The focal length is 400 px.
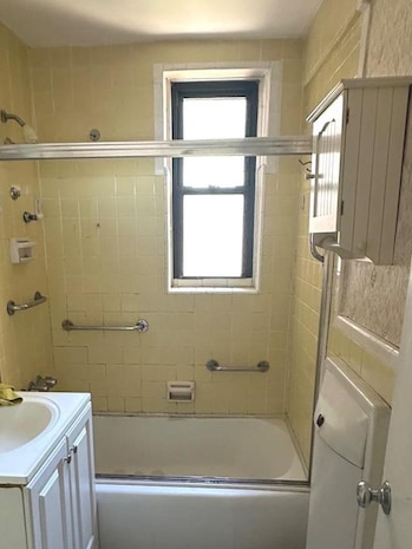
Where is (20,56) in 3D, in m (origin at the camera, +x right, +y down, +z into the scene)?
(-1.05, -1.20, 2.37)

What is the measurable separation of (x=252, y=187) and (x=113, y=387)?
1.58 meters

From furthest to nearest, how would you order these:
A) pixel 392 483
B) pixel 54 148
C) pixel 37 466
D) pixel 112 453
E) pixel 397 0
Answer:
pixel 112 453
pixel 54 148
pixel 397 0
pixel 37 466
pixel 392 483

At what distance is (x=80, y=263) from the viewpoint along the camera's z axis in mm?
2551

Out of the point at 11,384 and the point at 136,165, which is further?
the point at 136,165

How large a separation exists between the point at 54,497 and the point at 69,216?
5.69ft

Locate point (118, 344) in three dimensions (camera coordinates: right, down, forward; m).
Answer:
(-0.59, 0.47, 2.59)

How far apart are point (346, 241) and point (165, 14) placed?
63.9 inches

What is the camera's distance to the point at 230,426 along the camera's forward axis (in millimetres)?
2551

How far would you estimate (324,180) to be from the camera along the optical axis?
1367 mm

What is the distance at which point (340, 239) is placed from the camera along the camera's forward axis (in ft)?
3.92

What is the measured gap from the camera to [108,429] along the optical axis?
2499mm

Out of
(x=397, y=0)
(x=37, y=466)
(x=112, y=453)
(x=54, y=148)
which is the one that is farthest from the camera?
(x=112, y=453)

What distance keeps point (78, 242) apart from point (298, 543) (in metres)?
2.05

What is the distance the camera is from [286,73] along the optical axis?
2.49 meters

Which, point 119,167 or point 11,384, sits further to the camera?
point 119,167

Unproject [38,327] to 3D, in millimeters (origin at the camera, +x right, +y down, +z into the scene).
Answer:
(-1034, 336, 2376)

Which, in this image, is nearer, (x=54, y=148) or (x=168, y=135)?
(x=54, y=148)

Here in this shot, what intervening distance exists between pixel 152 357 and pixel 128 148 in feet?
4.49

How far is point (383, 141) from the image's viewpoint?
118 cm

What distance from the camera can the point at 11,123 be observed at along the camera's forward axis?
2.21 metres

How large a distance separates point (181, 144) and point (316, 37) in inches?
39.4

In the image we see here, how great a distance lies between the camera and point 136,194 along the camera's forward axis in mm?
2525
